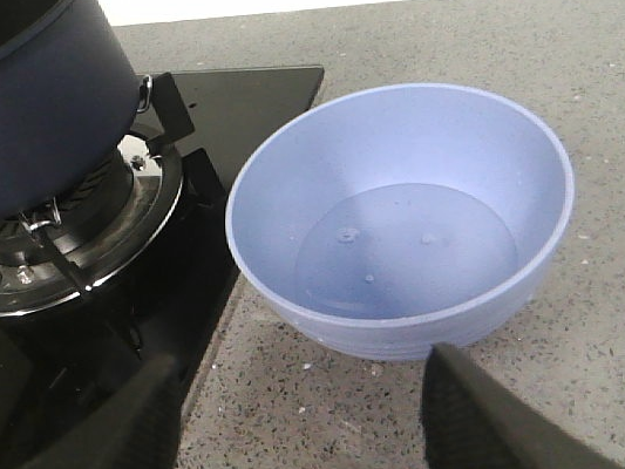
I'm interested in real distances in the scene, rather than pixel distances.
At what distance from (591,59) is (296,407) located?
1.017 feet

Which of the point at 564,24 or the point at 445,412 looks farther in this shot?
the point at 564,24

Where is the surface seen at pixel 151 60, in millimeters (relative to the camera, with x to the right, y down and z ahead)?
(-151, -163, 538)

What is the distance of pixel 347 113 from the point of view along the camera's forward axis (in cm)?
30.4

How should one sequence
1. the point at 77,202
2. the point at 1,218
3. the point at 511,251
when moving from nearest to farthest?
the point at 511,251, the point at 1,218, the point at 77,202

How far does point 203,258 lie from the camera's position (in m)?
0.34

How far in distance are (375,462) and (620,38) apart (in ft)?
1.12

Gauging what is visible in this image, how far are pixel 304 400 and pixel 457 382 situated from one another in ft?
0.61

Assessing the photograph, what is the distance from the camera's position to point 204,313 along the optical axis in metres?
0.32

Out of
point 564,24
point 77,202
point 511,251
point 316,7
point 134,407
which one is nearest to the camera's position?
point 134,407

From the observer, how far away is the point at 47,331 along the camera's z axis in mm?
330

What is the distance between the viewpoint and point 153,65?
0.53 meters

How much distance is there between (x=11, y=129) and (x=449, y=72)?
0.29 m

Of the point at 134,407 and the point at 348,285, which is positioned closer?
the point at 134,407

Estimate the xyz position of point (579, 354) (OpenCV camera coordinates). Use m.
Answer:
(0.119, 0.053, 0.259)

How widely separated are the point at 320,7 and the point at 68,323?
0.37 m

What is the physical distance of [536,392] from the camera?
0.825 feet

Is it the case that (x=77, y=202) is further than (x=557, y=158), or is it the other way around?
(x=77, y=202)

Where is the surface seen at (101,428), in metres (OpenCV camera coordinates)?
(-0.031, 0.028, 0.084)

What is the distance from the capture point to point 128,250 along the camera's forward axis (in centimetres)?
35.2

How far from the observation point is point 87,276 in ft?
1.12

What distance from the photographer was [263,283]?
0.25 metres

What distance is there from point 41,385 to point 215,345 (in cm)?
9.4
